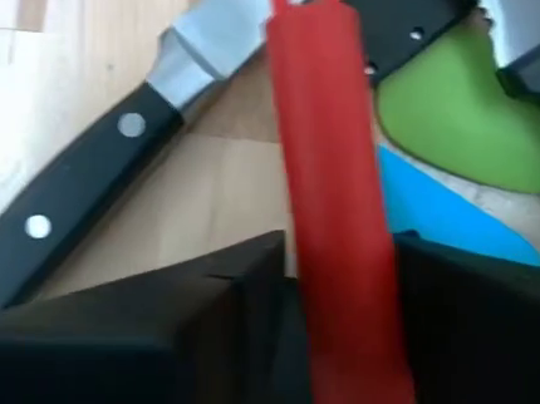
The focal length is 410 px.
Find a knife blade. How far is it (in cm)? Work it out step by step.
Location: (211, 40)
Edge pixels: (81, 135), (132, 181)
Size in pixels = sqrt((132 - 81)^2 + (181 - 135)^2) = 69 px
Real size: about 1.8 cm
Distance from the camera = focal length * real size / size in pixels = 410 * 1.8 / 69 = 10.7 cm
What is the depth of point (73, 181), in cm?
10.5
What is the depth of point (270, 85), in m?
0.12
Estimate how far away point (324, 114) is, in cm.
8.9
